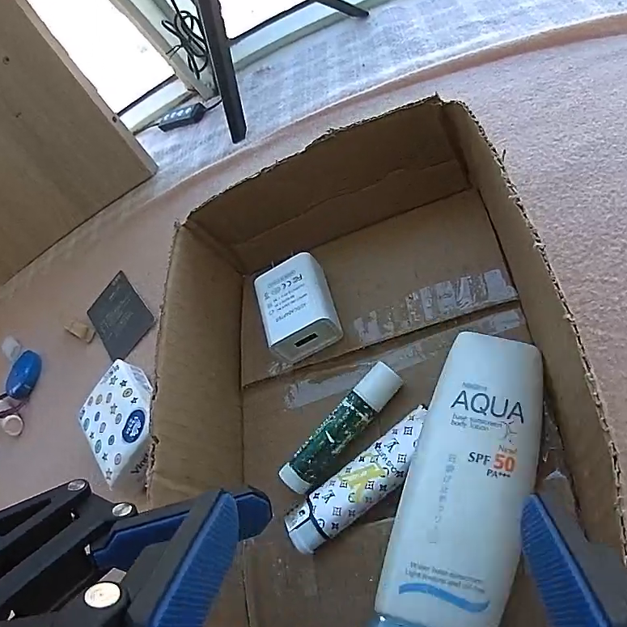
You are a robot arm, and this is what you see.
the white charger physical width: 3.7 centimeters
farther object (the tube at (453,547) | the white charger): the white charger
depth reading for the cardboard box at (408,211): 27.1 centimeters
